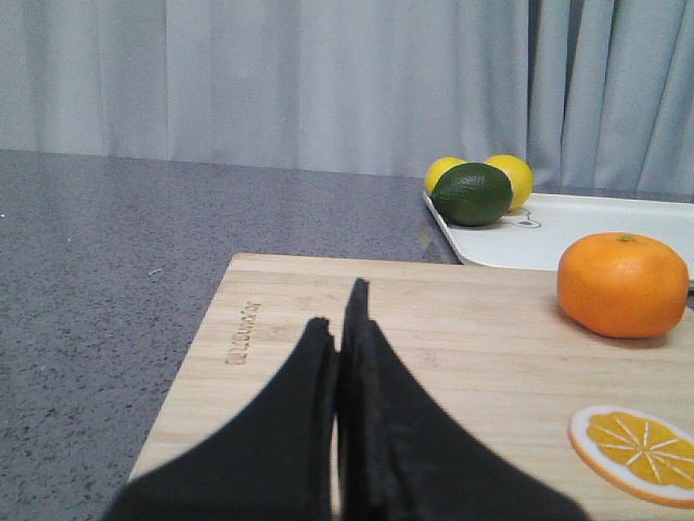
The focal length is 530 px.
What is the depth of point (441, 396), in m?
0.257
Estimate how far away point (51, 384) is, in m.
0.270
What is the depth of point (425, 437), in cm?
7.3
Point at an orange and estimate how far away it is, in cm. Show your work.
Position in the image: (622, 286)
Opposite edges: (623, 232), (623, 338)
Size in the image = 338 − 232 = 106 px
Actual size ≈ 6.6 cm
Depth = focal length × actual size / size in the image = 530 × 6.6 / 106 = 33.0 cm
